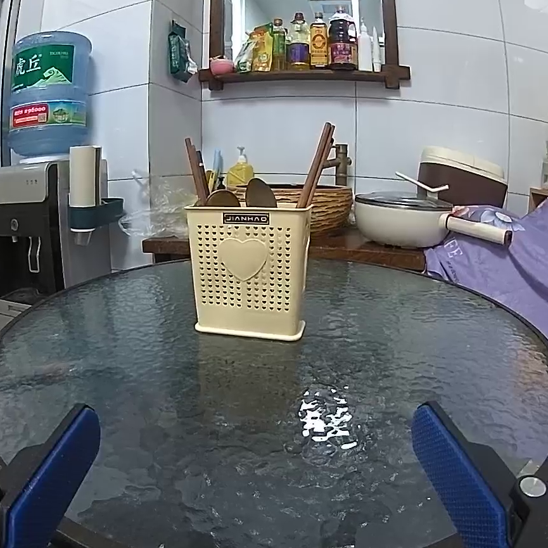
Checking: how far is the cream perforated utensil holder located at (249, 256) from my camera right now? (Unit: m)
0.443
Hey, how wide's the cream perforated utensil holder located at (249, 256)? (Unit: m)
0.135
